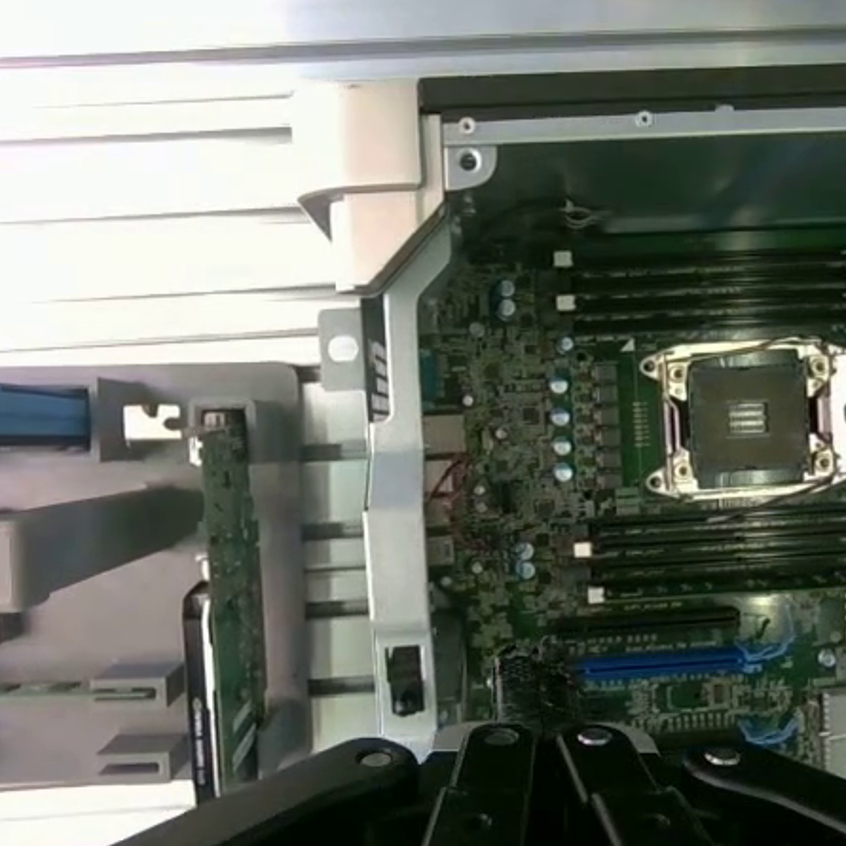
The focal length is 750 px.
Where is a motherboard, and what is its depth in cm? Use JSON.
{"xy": [626, 389], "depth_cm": 36.0}
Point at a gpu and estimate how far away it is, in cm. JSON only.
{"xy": [232, 600], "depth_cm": 31.2}
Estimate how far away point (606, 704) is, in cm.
36.5
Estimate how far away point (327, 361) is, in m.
0.223
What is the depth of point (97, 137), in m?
0.368
